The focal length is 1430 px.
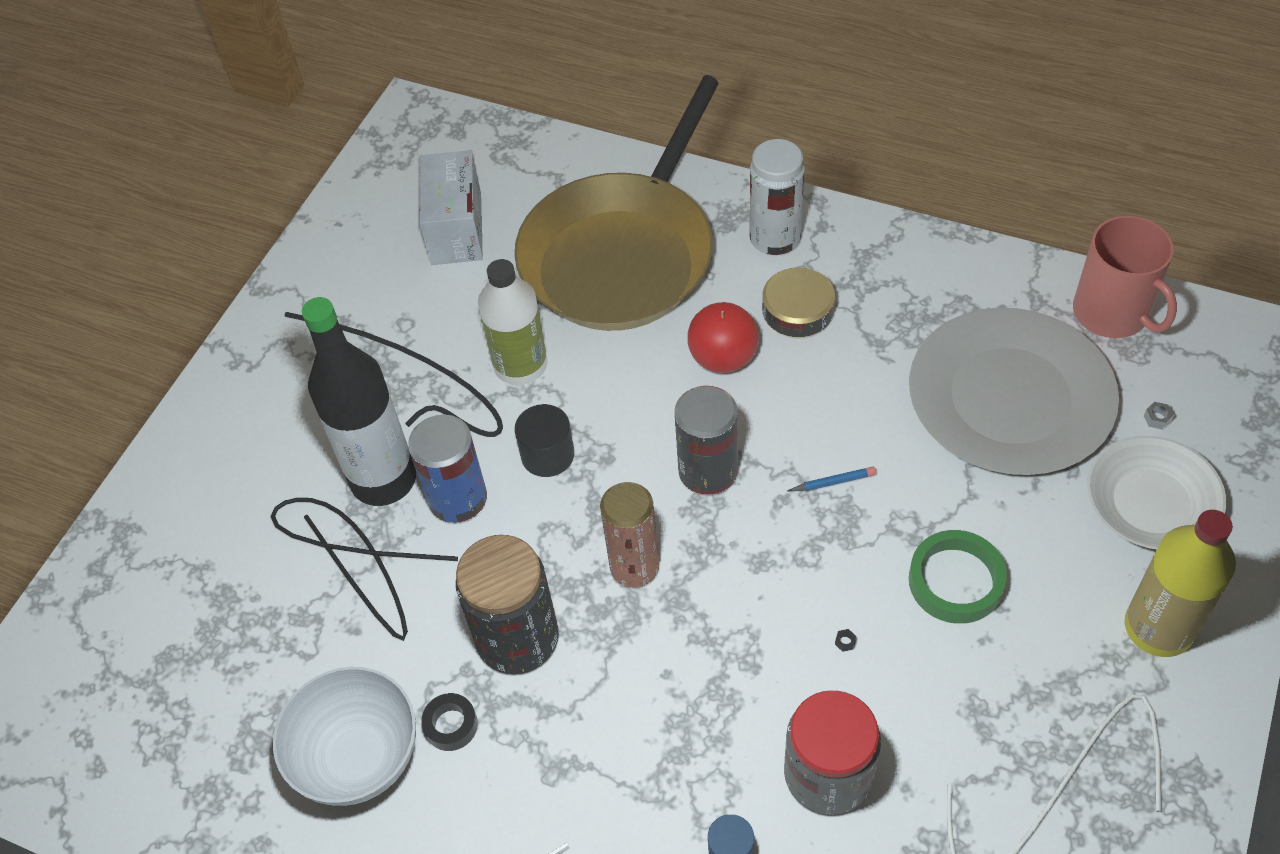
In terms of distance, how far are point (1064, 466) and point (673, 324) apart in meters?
0.48

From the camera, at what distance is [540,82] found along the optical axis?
284.9 centimetres

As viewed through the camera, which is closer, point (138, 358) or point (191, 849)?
point (191, 849)

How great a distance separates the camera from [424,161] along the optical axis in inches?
69.84

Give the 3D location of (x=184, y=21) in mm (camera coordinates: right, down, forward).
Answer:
(-962, -856, 3017)

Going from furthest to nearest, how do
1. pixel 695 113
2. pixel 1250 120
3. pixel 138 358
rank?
1. pixel 1250 120
2. pixel 138 358
3. pixel 695 113

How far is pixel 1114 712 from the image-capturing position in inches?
55.09

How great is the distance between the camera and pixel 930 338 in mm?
1651

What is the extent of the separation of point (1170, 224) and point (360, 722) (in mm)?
1780

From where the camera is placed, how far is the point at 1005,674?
1433 mm

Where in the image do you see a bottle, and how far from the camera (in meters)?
(357, 412), 1.442 meters

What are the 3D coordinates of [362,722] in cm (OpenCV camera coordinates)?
(-27.9, 29.8, 143.9)

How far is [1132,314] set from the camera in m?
1.62

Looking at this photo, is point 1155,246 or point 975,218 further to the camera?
point 975,218

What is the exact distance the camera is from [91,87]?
291.8 centimetres

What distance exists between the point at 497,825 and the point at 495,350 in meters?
0.53

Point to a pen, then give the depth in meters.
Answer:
(835,479), 1.561 meters

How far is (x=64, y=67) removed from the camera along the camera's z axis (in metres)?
2.96

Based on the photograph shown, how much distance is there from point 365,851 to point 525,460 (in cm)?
44.8
